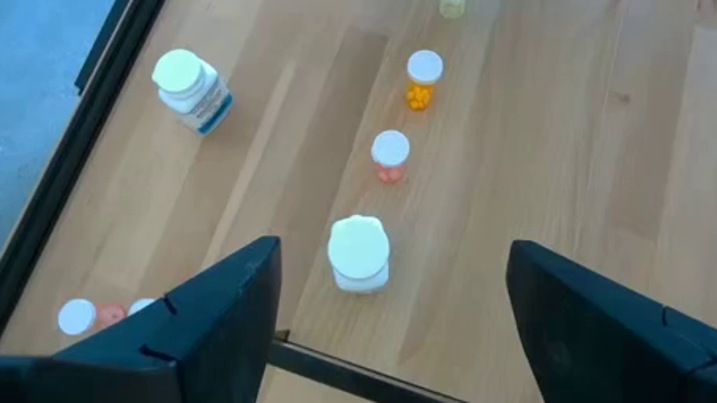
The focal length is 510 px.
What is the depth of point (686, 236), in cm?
44.8
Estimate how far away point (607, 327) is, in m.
0.070
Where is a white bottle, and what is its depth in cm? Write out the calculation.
Location: (193, 90)
Edges: (172, 108), (212, 68)
Size in pixels = sqrt((212 - 172)^2 + (108 - 68)^2) = 57 px
Actual size: about 4.9 cm
Depth = focal length * actual size / size in pixels = 510 * 4.9 / 57 = 43.8 cm
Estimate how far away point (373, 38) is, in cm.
51.7
